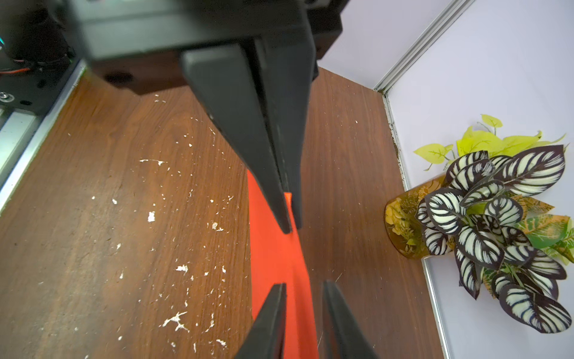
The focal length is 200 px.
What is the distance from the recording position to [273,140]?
0.283ft

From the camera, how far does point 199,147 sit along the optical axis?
1.237 feet

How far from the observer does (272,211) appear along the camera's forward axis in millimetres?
97

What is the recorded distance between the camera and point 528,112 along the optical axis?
1.218 ft

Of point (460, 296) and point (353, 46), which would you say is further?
point (353, 46)

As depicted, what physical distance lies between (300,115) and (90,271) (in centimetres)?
33.6

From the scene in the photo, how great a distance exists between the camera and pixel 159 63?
2.73 inches

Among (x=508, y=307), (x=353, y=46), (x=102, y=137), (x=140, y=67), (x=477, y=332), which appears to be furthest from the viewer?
(x=353, y=46)

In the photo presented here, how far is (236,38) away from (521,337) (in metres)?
0.56

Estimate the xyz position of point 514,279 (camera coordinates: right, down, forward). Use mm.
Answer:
(292, 125, 270)

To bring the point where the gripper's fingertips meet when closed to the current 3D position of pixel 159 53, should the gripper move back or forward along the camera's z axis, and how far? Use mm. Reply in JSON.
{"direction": "back", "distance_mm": 30}

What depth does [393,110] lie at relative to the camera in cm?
68.1

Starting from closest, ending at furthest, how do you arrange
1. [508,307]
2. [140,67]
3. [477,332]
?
[140,67] < [508,307] < [477,332]

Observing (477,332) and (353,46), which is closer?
(477,332)

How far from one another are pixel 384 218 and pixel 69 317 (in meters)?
0.56

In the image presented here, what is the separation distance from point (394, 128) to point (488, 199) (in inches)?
17.49

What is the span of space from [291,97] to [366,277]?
0.43 m

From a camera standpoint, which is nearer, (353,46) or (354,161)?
(354,161)

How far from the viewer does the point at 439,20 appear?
54.6cm

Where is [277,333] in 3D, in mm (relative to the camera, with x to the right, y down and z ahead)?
(-6, 47, 66)

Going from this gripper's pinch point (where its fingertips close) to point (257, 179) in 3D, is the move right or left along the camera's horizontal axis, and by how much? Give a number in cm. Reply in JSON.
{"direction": "left", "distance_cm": 1.7}

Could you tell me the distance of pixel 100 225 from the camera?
0.897ft

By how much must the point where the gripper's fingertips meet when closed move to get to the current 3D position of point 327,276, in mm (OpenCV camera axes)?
(58, 119, 287)

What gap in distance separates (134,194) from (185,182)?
7.0cm

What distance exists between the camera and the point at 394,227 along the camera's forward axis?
47.4cm

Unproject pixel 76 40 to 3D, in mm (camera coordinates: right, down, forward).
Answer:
(-66, -39, 60)

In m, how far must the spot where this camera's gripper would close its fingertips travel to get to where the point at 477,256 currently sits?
0.28
